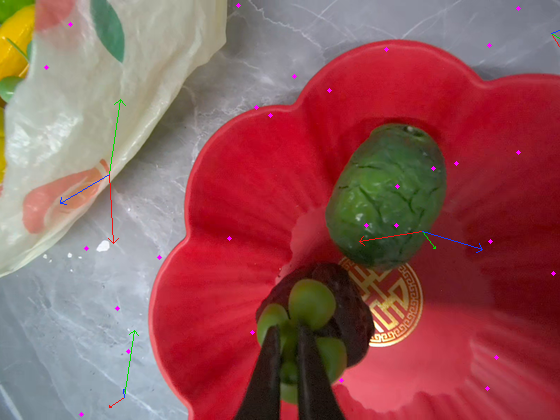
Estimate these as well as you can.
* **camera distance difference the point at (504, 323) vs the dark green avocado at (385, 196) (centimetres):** 3
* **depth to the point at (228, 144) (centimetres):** 13
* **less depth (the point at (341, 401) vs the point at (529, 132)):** point at (529, 132)
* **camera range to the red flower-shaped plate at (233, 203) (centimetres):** 15
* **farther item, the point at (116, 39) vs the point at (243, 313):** point at (243, 313)
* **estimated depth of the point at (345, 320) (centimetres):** 11
